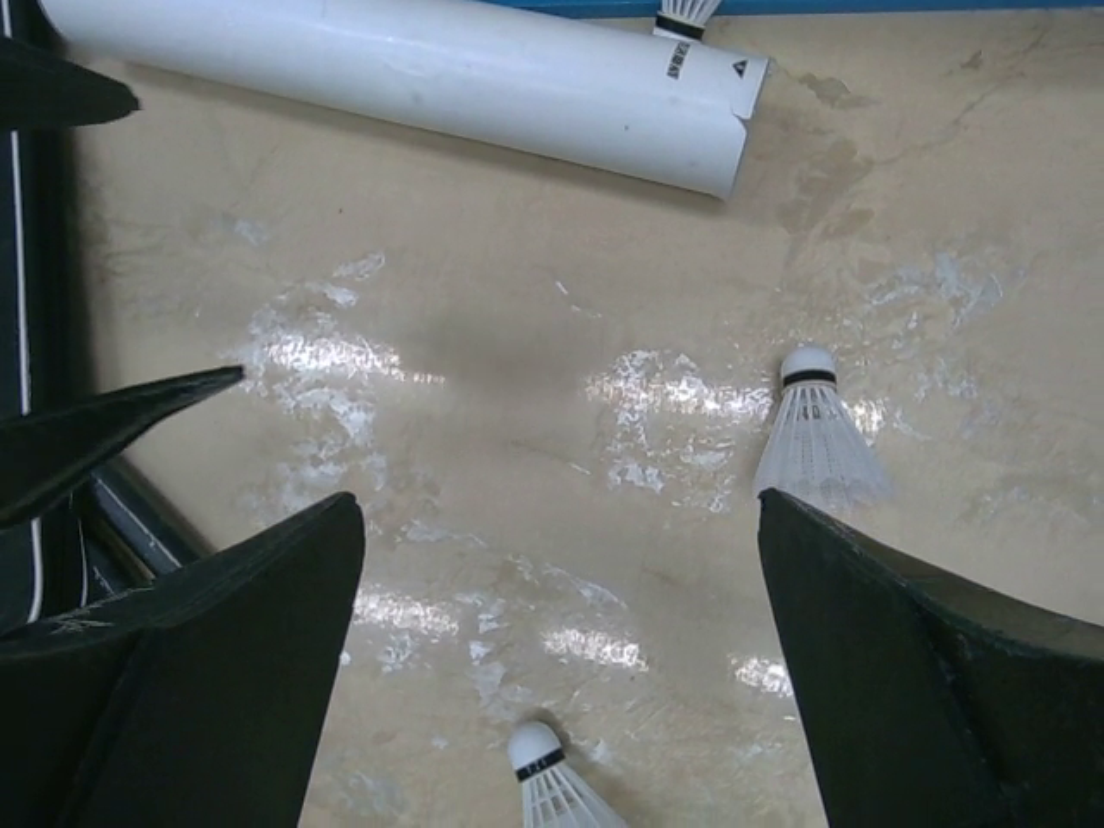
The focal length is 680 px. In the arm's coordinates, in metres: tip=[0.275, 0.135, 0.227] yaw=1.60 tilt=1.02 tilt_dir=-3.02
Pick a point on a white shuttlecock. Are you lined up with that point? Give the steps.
White shuttlecock: at (818, 457)
Going straight down, the gripper lands at: (625, 513)
Offset right in the image ≈ 0.089 m
Offset up in the image ≈ 0.024 m
Image right, in the arm's axes = (cos(yaw), sin(yaw)) = (cos(1.60), sin(1.60)) = (-0.029, 1.000)
Image up, in the arm's axes = (-sin(yaw), cos(yaw)) = (-1.000, -0.029)
Move = offset right × image right + offset up × image up = 0.089 × (-0.029, 1.000) + 0.024 × (-1.000, -0.029) = (-0.027, 0.088) m
Target = tip + move = (0.275, 0.135) + (-0.027, 0.088) = (0.248, 0.223) m
Length of the move = √((-0.027)² + 0.088²) = 0.092 m
Lined up (within 0.02 m)? 0.092 ≥ 0.02, so no
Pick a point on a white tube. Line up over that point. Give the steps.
White tube: at (639, 104)
Going straight down, the gripper lands at: (625, 513)
Offset right in the image ≈ 0.013 m
Offset up in the image ≈ 0.186 m
Image right, in the arm's axes = (cos(yaw), sin(yaw)) = (cos(1.60), sin(1.60)) = (-0.029, 1.000)
Image up, in the arm's axes = (-sin(yaw), cos(yaw)) = (-1.000, -0.029)
Move = offset right × image right + offset up × image up = 0.013 × (-0.029, 1.000) + 0.186 × (-1.000, -0.029) = (-0.186, 0.008) m
Target = tip + move = (0.275, 0.135) + (-0.186, 0.008) = (0.089, 0.143) m
Length of the move = √((-0.186)² + 0.008²) = 0.186 m
Lined up before moving (within 0.02 m)? 0.186 ≥ 0.02, so no
